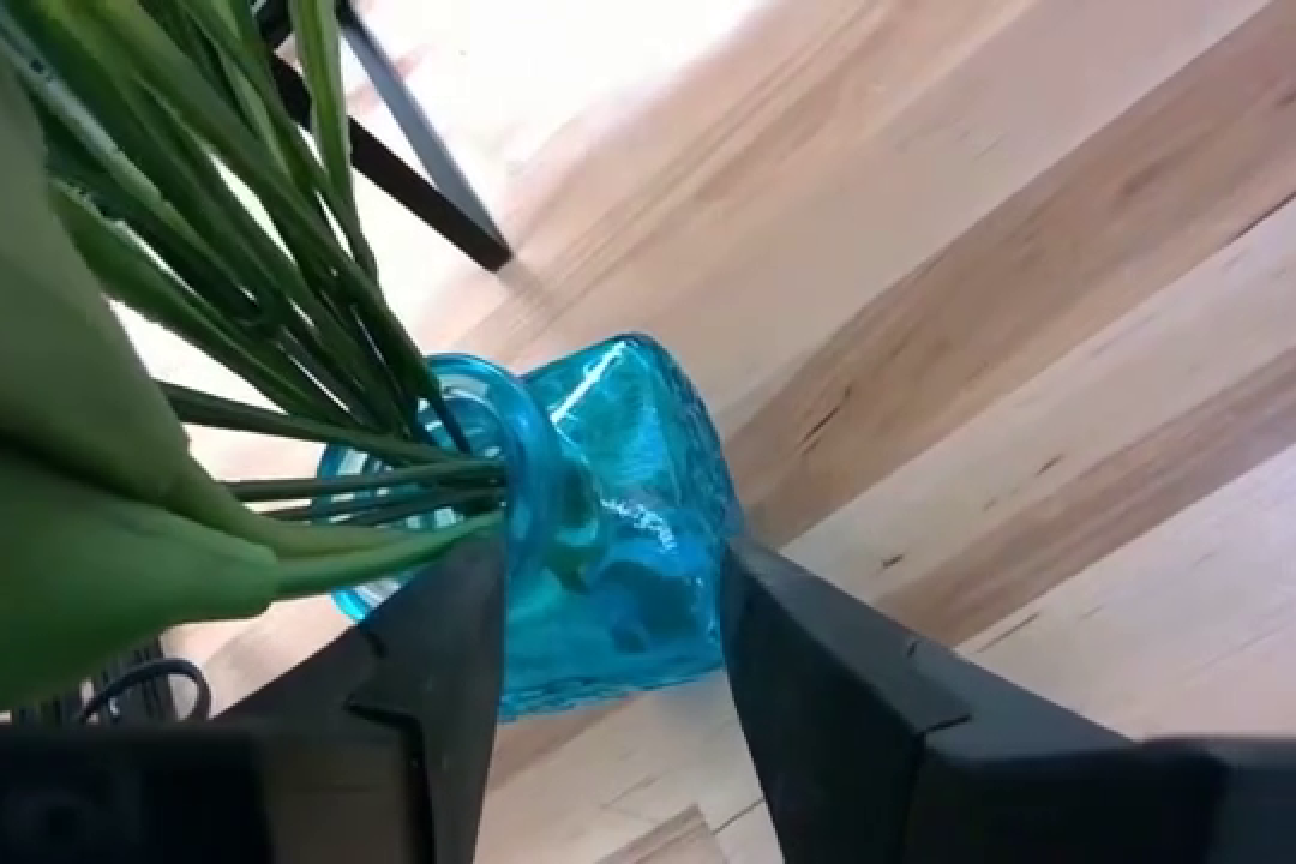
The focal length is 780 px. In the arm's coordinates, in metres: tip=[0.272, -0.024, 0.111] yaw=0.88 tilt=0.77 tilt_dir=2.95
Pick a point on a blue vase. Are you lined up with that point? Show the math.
Blue vase: at (625, 517)
Going straight down, the gripper lands at: (702, 602)
Error right in the image ≈ -0.011 m
Error up in the image ≈ 0.015 m
Image right, in the arm's axes = (cos(yaw), sin(yaw)) = (cos(0.88), sin(0.88)) = (0.637, 0.771)
Image up, in the arm's axes = (-sin(yaw), cos(yaw)) = (-0.771, 0.637)
Move = error right · image right + error up · image up = -0.011 · (0.637, 0.771) + 0.015 · (-0.771, 0.637) = (-0.019, 0.001) m
New position = tip + move = (0.272, -0.024) + (-0.019, 0.001) = (0.253, -0.023) m
Length of the move = √((-0.019)² + 0.001²) = 0.019 m
Lined up (within 0.02 m)? 0.019 < 0.02, so yes
